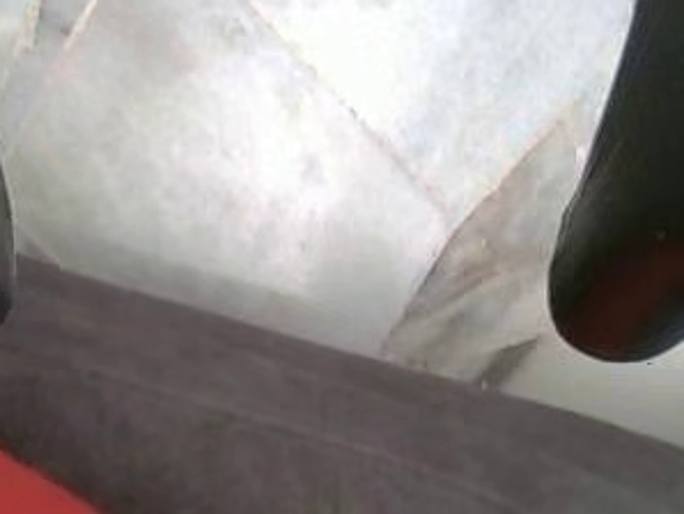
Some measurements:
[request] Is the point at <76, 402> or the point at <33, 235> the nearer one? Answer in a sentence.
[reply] Of the point at <76, 402> and the point at <33, 235>, the lower depth value goes to the point at <76, 402>.
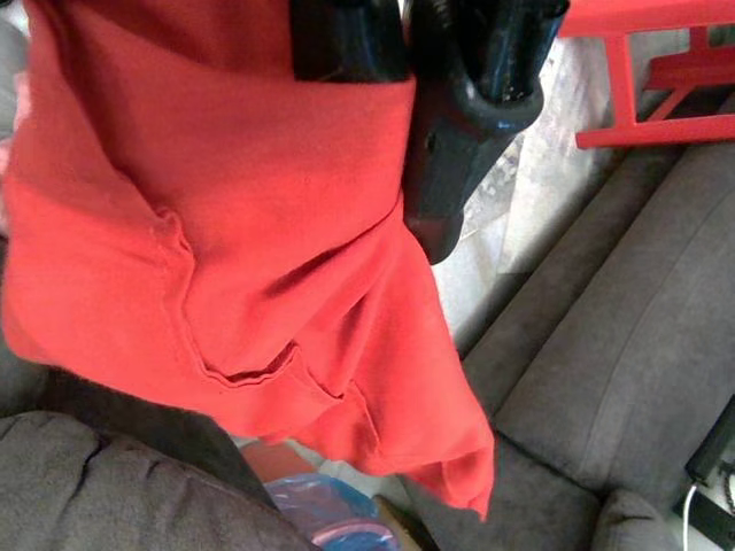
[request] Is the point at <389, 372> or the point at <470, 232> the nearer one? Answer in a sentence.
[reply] Of the point at <389, 372> and the point at <470, 232>, the lower depth value goes to the point at <389, 372>.
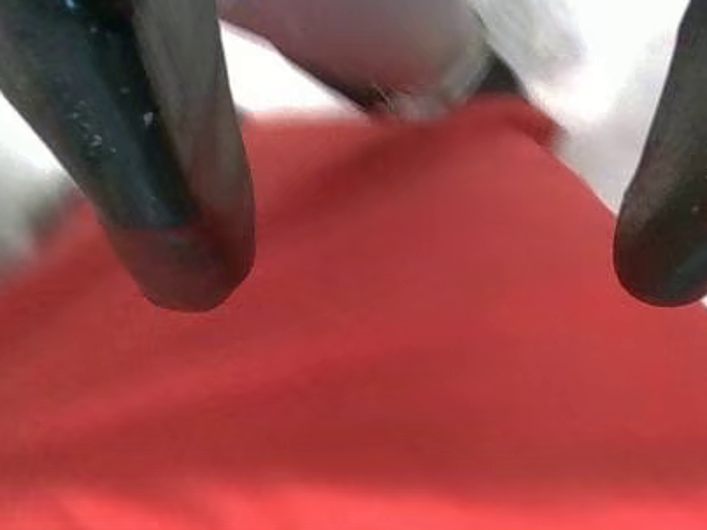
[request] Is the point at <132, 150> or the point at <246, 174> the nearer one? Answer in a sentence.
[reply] Of the point at <132, 150> and the point at <246, 174>, the lower depth value goes to the point at <132, 150>.
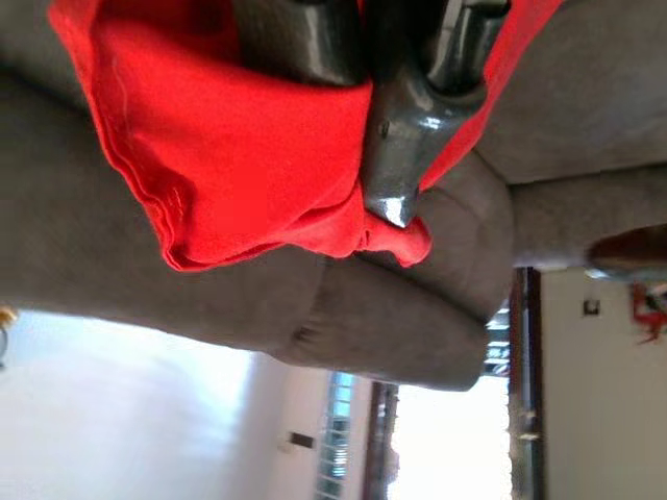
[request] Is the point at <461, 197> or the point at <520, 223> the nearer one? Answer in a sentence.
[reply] Of the point at <461, 197> and the point at <520, 223>, the lower depth value goes to the point at <461, 197>.
